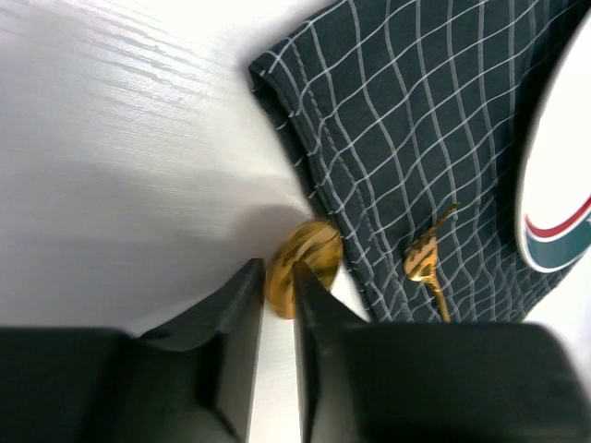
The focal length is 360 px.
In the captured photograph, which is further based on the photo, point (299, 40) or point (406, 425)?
point (299, 40)

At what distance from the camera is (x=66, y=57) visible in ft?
0.309

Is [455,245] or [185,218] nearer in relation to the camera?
[185,218]

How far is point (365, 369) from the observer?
34 millimetres

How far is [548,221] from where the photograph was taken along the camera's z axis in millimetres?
270

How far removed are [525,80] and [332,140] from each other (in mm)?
128

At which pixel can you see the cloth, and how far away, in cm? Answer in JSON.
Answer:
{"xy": [388, 139], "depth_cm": 15.7}

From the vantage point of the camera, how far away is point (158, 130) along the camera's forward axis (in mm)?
112

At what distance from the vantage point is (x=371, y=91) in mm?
144

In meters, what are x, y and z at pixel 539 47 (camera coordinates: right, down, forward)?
(0.131, -0.095, 0.188)

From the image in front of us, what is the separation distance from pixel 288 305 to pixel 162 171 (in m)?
0.076

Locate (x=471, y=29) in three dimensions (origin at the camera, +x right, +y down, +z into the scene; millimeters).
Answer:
(80, -88, 160)

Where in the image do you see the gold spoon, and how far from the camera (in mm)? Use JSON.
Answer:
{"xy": [314, 254], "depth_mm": 152}

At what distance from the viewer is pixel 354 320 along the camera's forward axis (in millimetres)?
84

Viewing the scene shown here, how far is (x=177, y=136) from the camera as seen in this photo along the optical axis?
11.6 centimetres

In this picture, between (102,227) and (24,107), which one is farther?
(102,227)

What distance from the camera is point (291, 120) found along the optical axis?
0.398 ft

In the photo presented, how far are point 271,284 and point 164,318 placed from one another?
0.043 m

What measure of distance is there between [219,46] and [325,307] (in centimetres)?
8.6
